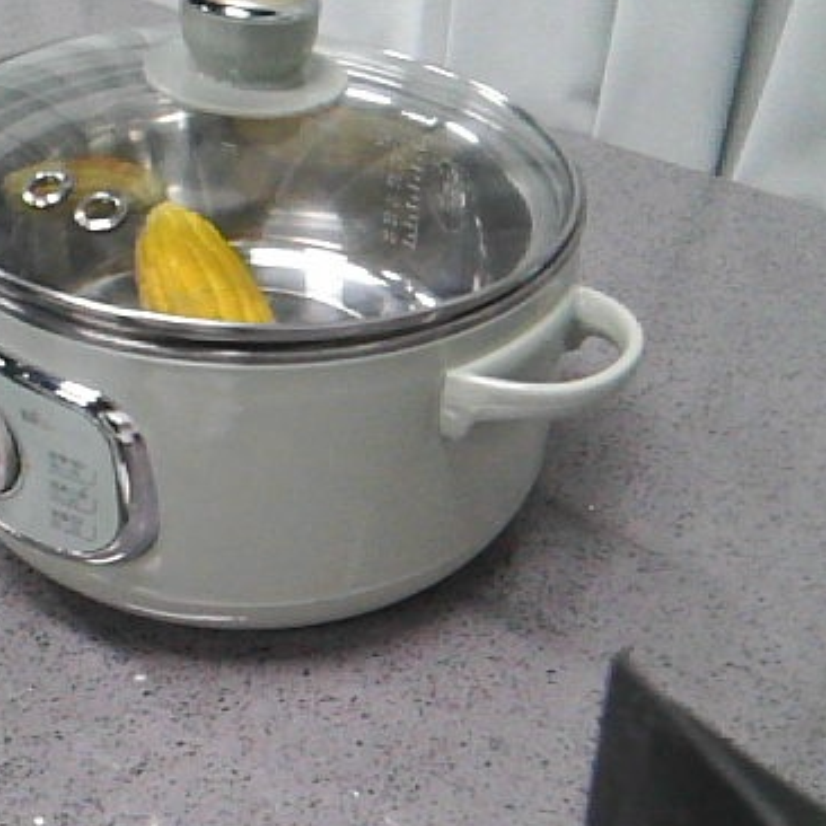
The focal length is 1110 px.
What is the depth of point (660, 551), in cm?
45.3
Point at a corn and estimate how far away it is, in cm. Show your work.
Location: (195, 276)
Edges: (135, 254), (247, 267)
Span in the image = √((247 − 135)² + (267 − 254)²) = 113 px
Real span ≈ 4.7 cm
Distance = focal length × real span / span in the image = 1110 × 4.7 / 113 = 46.2 cm
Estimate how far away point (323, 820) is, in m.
0.358
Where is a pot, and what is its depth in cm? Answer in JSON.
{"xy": [299, 468], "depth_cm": 33.9}
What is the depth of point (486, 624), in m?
0.422
